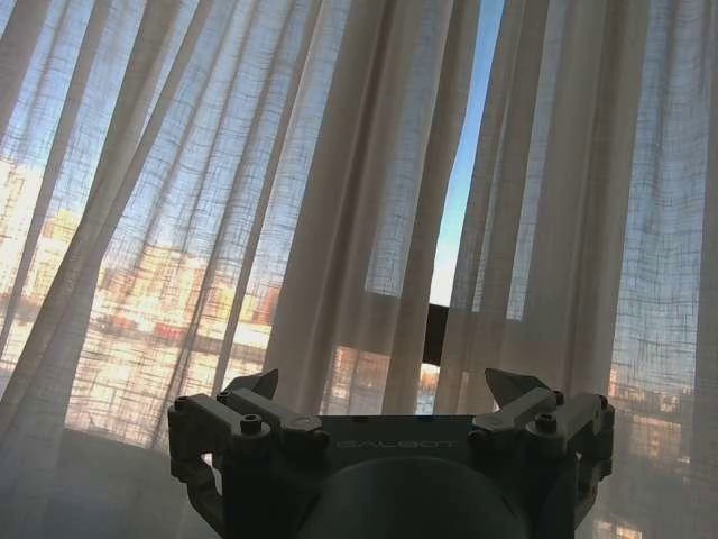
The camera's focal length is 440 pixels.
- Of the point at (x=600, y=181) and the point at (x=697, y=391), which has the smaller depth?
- The point at (x=697, y=391)
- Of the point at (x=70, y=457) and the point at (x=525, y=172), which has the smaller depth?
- The point at (x=70, y=457)
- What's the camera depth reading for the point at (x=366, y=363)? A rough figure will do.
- 2.5 m
